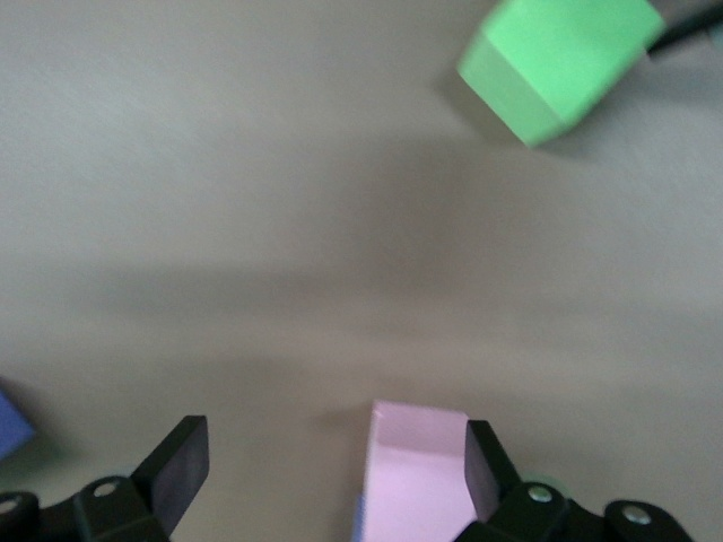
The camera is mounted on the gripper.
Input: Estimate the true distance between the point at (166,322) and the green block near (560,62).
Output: The point at (166,322) and the green block near (560,62) are 0.266 meters apart.
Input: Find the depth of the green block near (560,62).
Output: The estimated depth of the green block near (560,62) from the camera is 0.199 meters.
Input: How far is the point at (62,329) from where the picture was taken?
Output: Relative to the camera, the point at (62,329) sits at a depth of 0.286 meters.
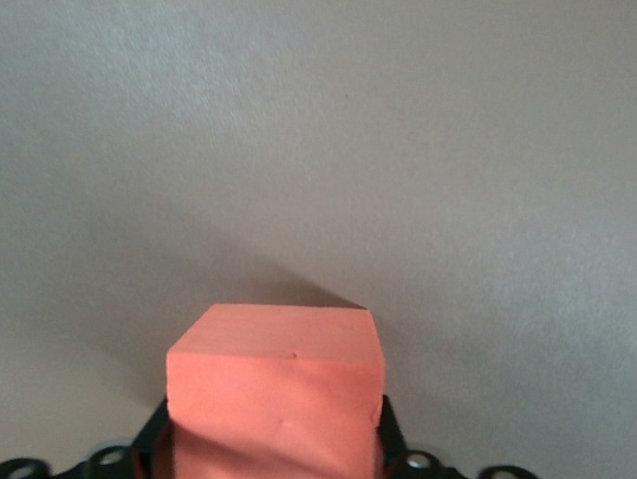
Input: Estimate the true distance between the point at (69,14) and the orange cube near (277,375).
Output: The point at (69,14) and the orange cube near (277,375) are 0.155 meters apart.
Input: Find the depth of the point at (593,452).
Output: The estimated depth of the point at (593,452) from the camera is 0.190 meters.
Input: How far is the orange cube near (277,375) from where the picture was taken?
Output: Relative to the camera, the orange cube near (277,375) sits at a depth of 0.129 meters.
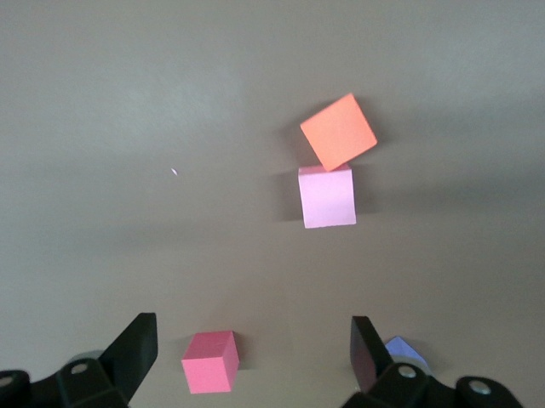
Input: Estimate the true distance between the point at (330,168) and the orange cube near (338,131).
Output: The point at (330,168) and the orange cube near (338,131) are 0.041 meters apart.
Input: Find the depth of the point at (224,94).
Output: The estimated depth of the point at (224,94) from the camera is 0.409 meters.
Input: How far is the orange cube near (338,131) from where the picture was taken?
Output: Relative to the camera, the orange cube near (338,131) sits at a depth of 0.353 meters.
